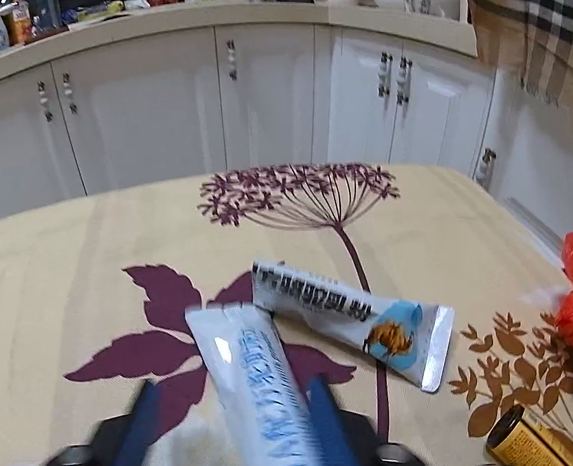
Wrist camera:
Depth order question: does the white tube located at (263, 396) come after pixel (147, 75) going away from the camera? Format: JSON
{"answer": false}
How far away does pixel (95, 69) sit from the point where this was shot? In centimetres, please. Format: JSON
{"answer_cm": 75.4}
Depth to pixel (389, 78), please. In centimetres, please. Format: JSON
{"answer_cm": 79.3}
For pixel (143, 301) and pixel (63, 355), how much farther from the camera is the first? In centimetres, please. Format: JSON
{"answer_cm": 3.5}
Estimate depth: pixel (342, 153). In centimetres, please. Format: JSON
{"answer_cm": 111.3}
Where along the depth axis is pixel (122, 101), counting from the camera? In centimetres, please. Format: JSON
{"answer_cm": 83.5}
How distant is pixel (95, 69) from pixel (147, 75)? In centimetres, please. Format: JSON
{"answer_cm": 14.2}
